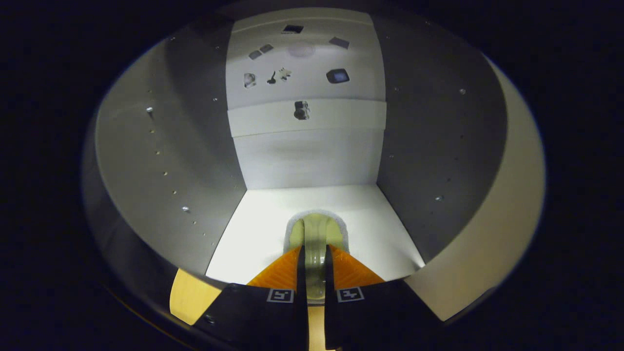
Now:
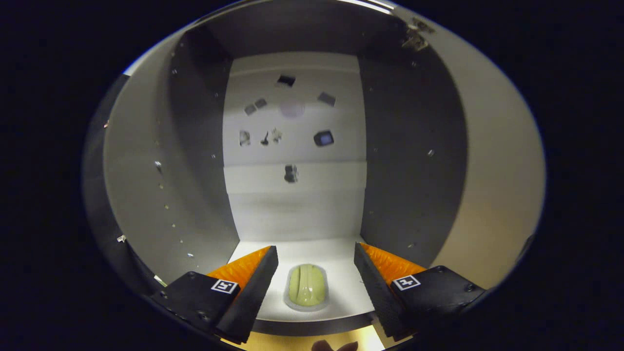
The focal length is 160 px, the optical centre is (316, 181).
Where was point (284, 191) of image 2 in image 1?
[294, 129]
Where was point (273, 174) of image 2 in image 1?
[281, 112]
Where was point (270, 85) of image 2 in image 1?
[276, 33]
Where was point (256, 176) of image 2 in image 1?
[263, 116]
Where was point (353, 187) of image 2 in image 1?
[371, 128]
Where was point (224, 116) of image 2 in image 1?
[226, 64]
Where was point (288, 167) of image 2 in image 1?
[298, 104]
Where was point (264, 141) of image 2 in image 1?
[271, 80]
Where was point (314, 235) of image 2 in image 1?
[327, 181]
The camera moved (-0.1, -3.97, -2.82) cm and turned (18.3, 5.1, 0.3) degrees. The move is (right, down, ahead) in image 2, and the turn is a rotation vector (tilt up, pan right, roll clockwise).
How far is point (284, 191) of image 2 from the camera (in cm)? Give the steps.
In image 1: (294, 129)
Lens distortion: too large to triangulate
Estimated depth: about 33.9 cm
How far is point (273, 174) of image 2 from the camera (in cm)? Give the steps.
In image 1: (281, 112)
Lens distortion: too large to triangulate
Estimated depth: about 33.2 cm
